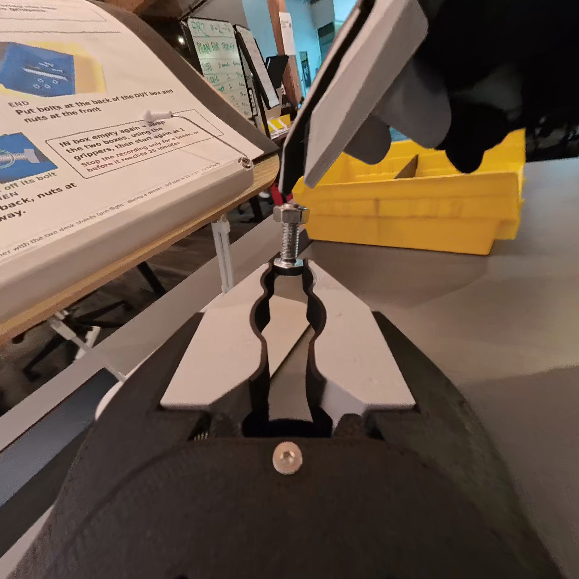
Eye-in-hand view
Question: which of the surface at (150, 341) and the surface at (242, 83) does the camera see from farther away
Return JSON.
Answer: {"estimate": "surface at (242, 83)"}

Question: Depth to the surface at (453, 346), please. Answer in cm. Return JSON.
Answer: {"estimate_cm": 22.1}

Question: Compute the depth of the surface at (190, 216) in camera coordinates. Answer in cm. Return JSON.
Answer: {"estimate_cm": 17.9}

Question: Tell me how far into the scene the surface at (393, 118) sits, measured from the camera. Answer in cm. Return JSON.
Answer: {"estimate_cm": 10.4}

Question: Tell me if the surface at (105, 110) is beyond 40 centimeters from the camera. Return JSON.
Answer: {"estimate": false}

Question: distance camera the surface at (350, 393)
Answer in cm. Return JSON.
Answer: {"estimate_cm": 6.5}

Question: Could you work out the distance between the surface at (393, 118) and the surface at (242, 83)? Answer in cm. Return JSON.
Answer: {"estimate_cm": 130.8}

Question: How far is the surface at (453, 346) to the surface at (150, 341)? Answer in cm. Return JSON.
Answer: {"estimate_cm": 36.1}

